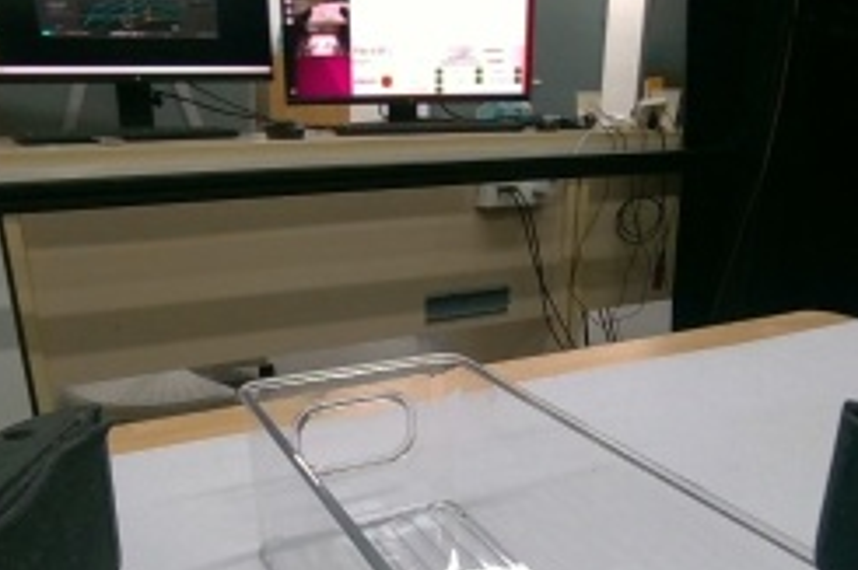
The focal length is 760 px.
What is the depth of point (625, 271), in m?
1.90
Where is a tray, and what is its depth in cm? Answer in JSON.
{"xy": [421, 463], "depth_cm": 34.2}
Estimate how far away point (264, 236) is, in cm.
150.1
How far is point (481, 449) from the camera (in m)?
0.32
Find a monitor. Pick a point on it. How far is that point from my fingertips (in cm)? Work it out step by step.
Where the fingertips would meet: at (448, 437), depth ≈ 11.4 cm
Monitor: at (404, 36), depth ≈ 183.1 cm
Ahead = object depth − fingertip depth = 183.1 − 11.4 = 171.7 cm
Right of the fingertips ≈ 4.0 cm
Down from the fingertips ≈ -85.8 cm
Distance = √(ahead² + right² + down²) = √(171.7² + 4.0² + (-85.8)²) = 192.0 cm
